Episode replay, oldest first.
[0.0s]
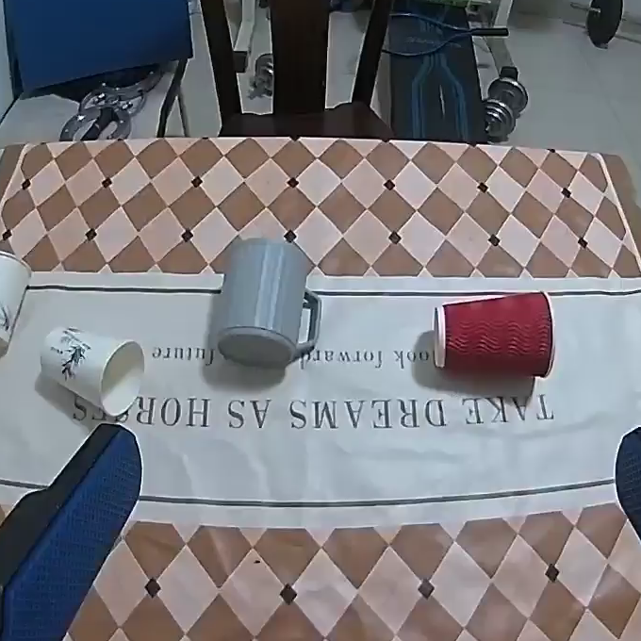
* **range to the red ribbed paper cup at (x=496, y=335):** 49 cm.
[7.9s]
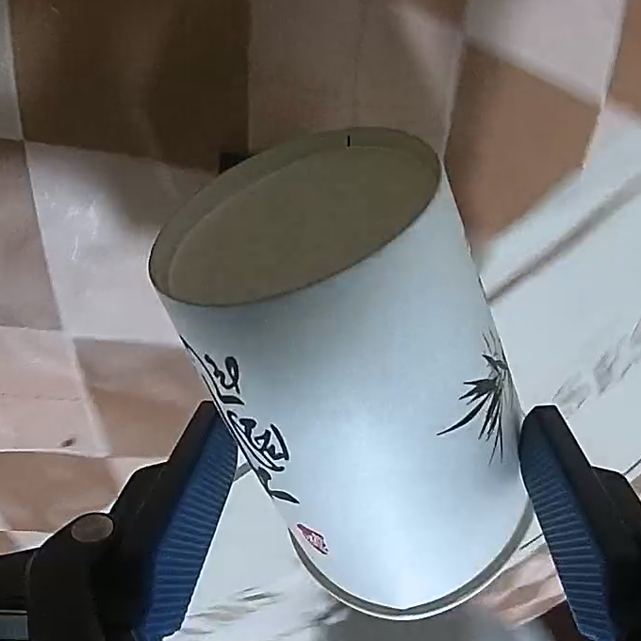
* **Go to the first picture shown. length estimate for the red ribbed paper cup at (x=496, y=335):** 10 cm.
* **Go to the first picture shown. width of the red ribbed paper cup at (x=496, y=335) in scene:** 7 cm.
